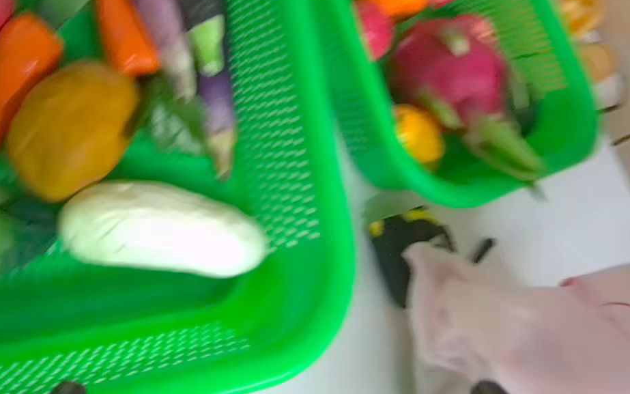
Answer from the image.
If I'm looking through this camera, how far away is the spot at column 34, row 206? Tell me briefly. About 26.9cm from the camera.
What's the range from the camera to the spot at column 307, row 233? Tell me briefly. Looks like 29.2cm.
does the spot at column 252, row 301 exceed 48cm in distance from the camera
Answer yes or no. No
